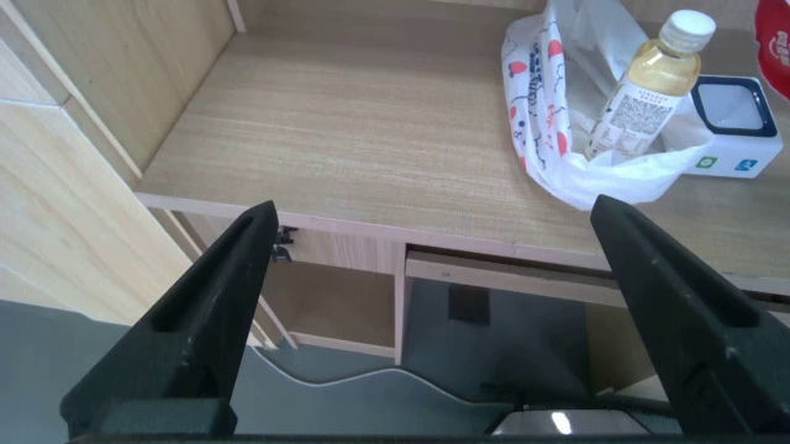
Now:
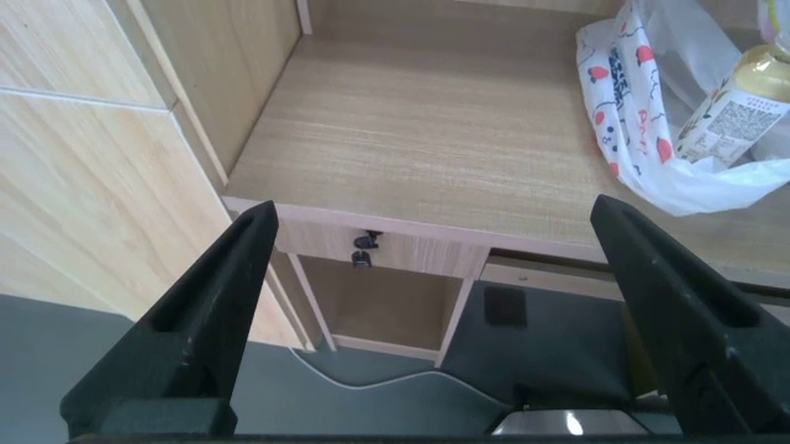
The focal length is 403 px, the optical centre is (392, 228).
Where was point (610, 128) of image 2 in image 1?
[521, 123]
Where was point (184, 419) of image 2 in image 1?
on the gripper
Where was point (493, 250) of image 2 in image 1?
[408, 246]
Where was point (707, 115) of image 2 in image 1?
[609, 109]
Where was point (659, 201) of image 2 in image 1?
[564, 195]
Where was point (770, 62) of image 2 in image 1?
[659, 56]
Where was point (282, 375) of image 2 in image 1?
[242, 373]
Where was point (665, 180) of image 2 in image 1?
[566, 174]
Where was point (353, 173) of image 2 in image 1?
[266, 168]
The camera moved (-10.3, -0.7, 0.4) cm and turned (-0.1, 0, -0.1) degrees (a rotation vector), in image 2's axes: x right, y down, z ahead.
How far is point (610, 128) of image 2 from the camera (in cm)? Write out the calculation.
In image 1: (521, 123)
Lens distortion: small
With the camera's turn undone = (521, 123) rotated by (0.1, 0, 0.1) degrees = (521, 122)
Disparity in x = 521 - 610 = -89 px
Pixels from centre = 521 - 392 = 129 px
Depth = (focal length * move right - pixels from centre * move ahead) / disparity = (403 * (-10.3) - 129 * 0.4) / (-89) = (-4150.9 - 51.6) / (-89) = -4202.5 / (-89) = 47.2 cm
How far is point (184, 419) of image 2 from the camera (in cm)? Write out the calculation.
In image 1: it moves with the camera, so can't triangulate
Estimated depth ~ 6.2 cm
